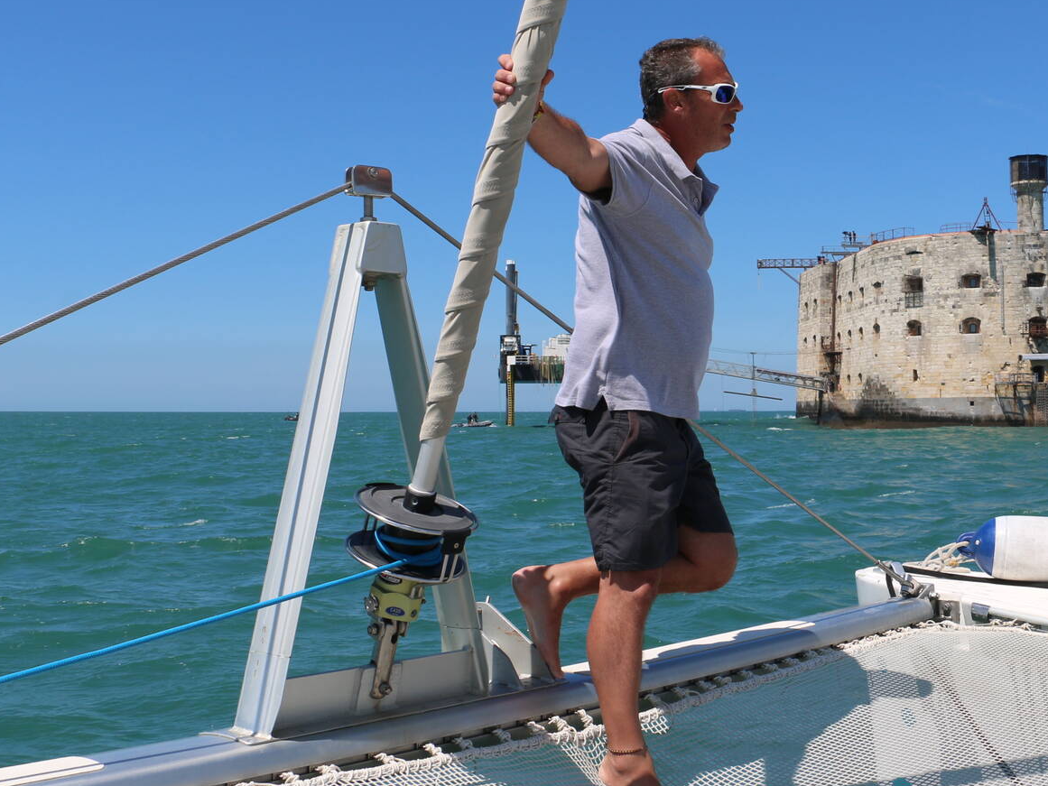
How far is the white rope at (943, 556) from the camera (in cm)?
353.9
